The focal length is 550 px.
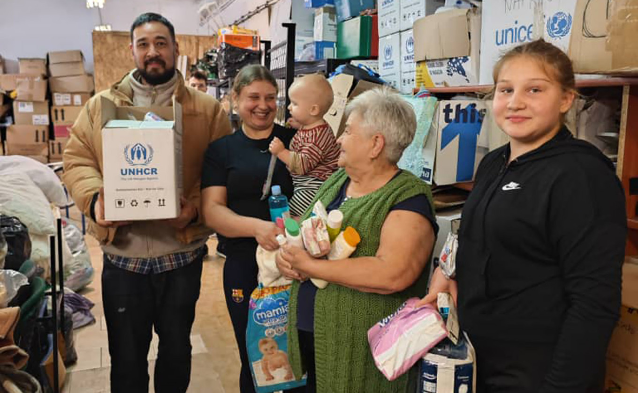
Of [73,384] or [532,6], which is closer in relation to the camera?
[532,6]

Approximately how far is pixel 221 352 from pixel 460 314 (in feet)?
7.09

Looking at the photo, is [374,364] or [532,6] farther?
[532,6]

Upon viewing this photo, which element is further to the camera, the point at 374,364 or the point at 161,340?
the point at 161,340

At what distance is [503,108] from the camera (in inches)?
49.1

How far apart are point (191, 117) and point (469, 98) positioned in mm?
1191

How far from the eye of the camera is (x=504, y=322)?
1244mm

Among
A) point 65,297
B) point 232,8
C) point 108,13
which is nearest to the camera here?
point 65,297

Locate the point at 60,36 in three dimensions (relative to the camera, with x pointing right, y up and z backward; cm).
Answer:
(-484, 299, -1022)

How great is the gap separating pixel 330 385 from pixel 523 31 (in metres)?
1.50

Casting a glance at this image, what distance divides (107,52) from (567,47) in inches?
322

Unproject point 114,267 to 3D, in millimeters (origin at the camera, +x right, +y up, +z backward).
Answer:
(-746, -259, -1994)

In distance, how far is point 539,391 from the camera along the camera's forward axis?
120cm

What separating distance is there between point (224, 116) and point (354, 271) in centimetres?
101

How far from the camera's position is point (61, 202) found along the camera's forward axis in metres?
3.73

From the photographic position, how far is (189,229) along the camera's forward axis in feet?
6.61

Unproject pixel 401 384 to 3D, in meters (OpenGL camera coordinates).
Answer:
(0.24, -0.55, -1.59)

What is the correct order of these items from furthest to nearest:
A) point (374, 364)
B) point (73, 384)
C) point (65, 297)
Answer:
point (65, 297) → point (73, 384) → point (374, 364)

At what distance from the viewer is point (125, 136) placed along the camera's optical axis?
5.51ft

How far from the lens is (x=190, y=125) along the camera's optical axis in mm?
2082

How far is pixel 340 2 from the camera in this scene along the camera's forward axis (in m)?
3.99

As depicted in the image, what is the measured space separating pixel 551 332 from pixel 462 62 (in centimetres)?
162

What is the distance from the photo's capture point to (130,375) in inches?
81.4
